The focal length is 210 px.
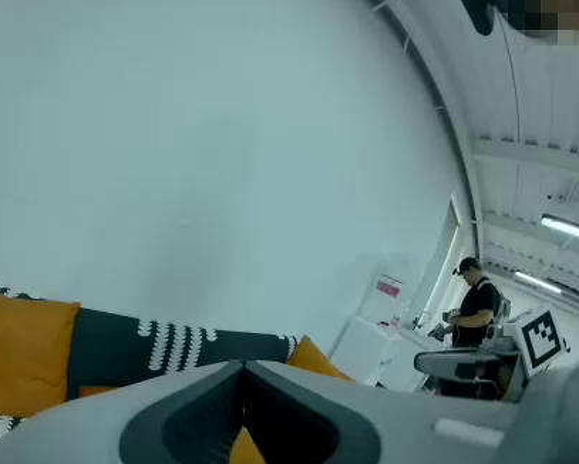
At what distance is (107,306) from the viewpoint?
51.3 centimetres

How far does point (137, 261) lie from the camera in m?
0.57

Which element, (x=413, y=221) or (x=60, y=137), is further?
(x=413, y=221)

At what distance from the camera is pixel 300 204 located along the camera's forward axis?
955 millimetres

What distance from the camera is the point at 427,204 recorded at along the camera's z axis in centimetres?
179.0

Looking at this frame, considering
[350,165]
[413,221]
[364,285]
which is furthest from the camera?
[413,221]

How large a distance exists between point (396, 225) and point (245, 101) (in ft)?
4.08

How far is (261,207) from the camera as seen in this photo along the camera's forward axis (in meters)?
0.84

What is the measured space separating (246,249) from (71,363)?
74.3 centimetres

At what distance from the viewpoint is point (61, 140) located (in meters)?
0.37

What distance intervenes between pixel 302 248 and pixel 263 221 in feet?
0.82

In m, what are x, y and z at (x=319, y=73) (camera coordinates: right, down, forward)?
(0.164, -0.737, 0.918)

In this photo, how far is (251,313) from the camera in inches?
34.92

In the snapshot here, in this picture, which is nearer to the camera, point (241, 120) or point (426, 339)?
point (241, 120)

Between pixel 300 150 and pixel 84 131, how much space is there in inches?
30.83

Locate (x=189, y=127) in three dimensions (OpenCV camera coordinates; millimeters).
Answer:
(-307, -350, 621)

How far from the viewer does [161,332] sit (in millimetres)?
609
